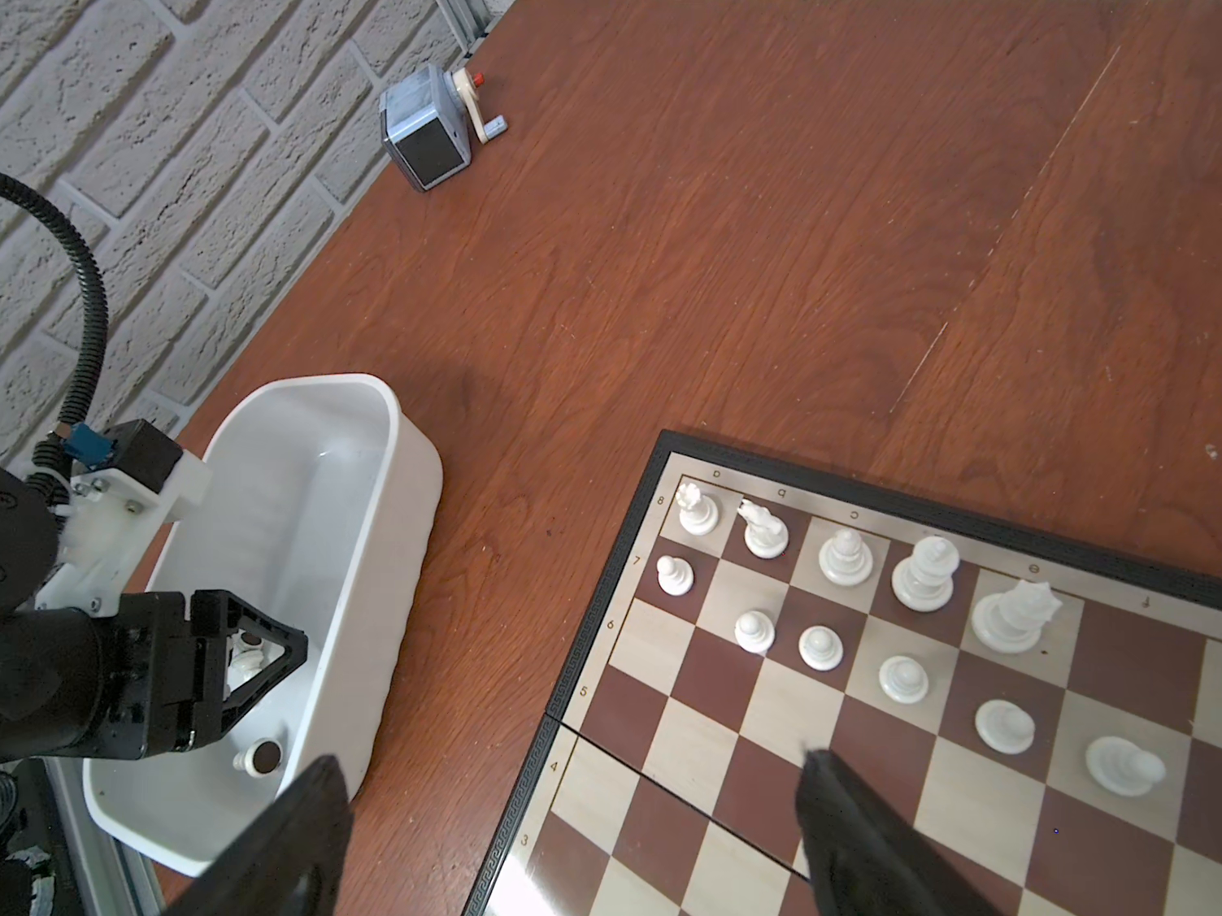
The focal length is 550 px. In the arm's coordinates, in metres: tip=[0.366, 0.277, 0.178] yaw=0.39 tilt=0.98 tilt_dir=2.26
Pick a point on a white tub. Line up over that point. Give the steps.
White tub: at (307, 531)
Where the gripper would land: (715, 765)
Gap right in the picture ≈ -0.275 m
Gap up in the picture ≈ 0.140 m
Picture right, in the arm's axes = (cos(yaw), sin(yaw)) = (cos(0.39), sin(0.39)) = (0.925, 0.380)
Picture up, in the arm's axes = (-sin(yaw), cos(yaw)) = (-0.380, 0.925)
Move = gap right × picture right + gap up × picture up = -0.275 × (0.925, 0.380) + 0.140 × (-0.380, 0.925) = (-0.308, 0.025) m
Goal = tip + move = (0.366, 0.277) + (-0.308, 0.025) = (0.058, 0.302) m
Length of the move = √((-0.308)² + 0.025²) = 0.309 m
Already lined up (within 0.02 m)? 0.309 ≥ 0.02, so no
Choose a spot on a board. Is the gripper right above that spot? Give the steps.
Board: at (643, 857)
Where the gripper would land: (715, 765)
Gap right in the picture ≈ -0.032 m
Gap up in the picture ≈ -0.030 m
Picture right, in the arm's axes = (cos(yaw), sin(yaw)) = (cos(0.39), sin(0.39)) = (0.925, 0.380)
Picture up, in the arm's axes = (-sin(yaw), cos(yaw)) = (-0.380, 0.925)
Move = gap right × picture right + gap up × picture up = -0.032 × (0.925, 0.380) + (-0.030) × (-0.380, 0.925) = (-0.018, -0.040) m
Goal = tip + move = (0.366, 0.277) + (-0.018, -0.040) = (0.348, 0.237) m
Length of the move = √((-0.018)² + (-0.040)²) = 0.044 m
Lined up (within 0.02 m)? 0.044 ≥ 0.02, so no
